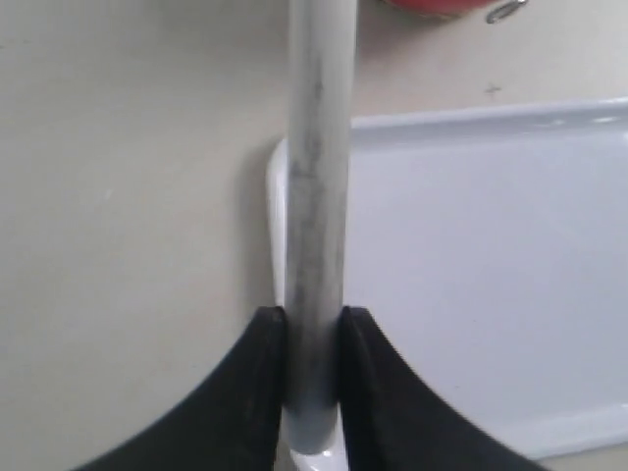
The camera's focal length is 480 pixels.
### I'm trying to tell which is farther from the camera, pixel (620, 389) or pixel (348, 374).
pixel (620, 389)

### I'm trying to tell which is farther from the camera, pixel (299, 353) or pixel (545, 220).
pixel (545, 220)

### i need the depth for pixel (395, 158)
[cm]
26.8

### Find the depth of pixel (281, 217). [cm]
25.8

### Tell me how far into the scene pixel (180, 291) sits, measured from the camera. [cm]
25.4

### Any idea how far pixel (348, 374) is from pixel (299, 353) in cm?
1.5

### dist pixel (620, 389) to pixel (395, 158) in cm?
18.1

